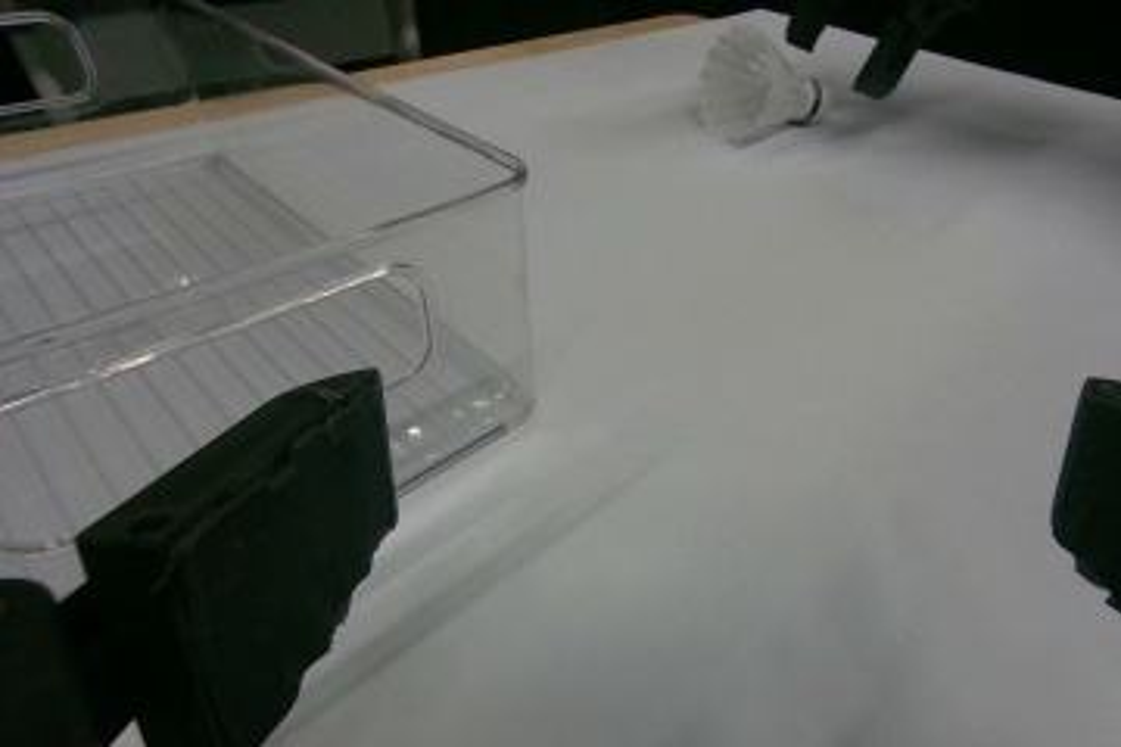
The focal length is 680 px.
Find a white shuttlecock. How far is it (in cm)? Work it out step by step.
Pixel: (758, 98)
Edges: (708, 57), (783, 123)
Apparent size = √((783 − 708)² + (123 − 57)²) = 100 px
Actual size ≈ 5.9 cm
Distance = focal length × actual size ÷ apparent size = 680 × 5.9 ÷ 100 = 40.1 cm
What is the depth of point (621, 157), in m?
0.367
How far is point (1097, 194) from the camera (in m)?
0.375
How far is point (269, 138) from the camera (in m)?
0.275
